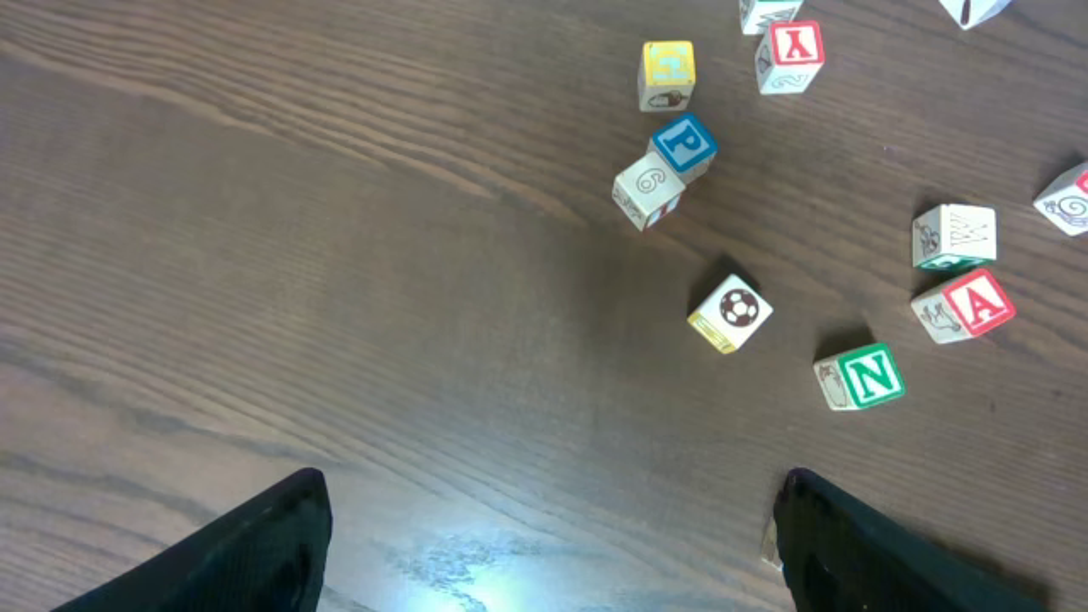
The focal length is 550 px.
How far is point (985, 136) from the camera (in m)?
0.348
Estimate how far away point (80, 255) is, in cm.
35.5
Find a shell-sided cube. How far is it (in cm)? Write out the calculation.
Position in the image: (667, 68)
Edge pixels: (666, 41), (666, 109)
Size in pixels = 109 − 41 = 68 px
Real size ≈ 4.0 cm
Depth = focal length × real size / size in pixels = 550 × 4.0 / 68 = 32.4 cm
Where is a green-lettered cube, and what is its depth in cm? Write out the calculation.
Position in the image: (859, 376)
Edge pixels: (850, 350), (869, 406)
Size in pixels = √((869 − 850)² + (406 − 350)²) = 59 px
Real size ≈ 3.1 cm
Depth = focal length × real size / size in pixels = 550 × 3.1 / 59 = 28.9 cm
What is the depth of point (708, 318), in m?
0.300
